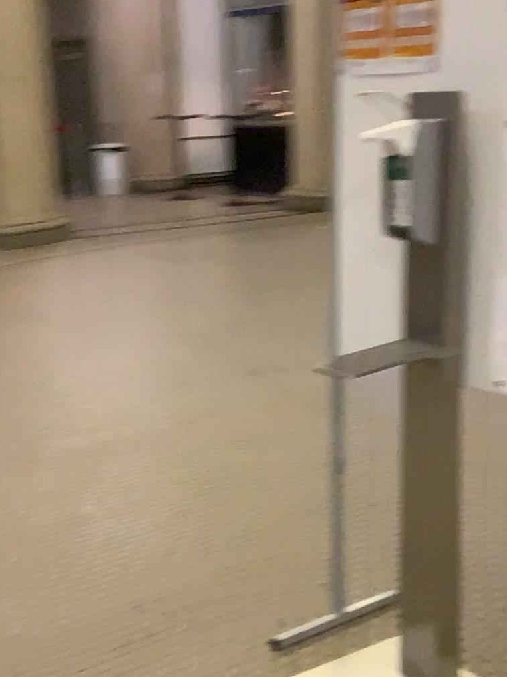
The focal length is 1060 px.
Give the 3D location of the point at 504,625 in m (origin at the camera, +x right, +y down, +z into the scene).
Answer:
(0.66, 0.75, 2.72)

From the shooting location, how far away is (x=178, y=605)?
292cm

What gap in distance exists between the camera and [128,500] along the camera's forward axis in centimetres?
369

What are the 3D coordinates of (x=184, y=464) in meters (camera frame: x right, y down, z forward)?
(-0.26, 0.48, 4.02)

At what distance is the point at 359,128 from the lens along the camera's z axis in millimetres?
2420

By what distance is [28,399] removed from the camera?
4939 mm

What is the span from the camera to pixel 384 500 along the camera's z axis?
12.0ft

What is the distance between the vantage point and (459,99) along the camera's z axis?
215cm

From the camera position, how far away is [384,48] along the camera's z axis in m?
2.31

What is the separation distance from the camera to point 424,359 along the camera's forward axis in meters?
2.24

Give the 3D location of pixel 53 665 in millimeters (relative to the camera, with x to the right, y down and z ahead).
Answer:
(-502, 818, 2622)

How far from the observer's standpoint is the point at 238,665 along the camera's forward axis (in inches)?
102
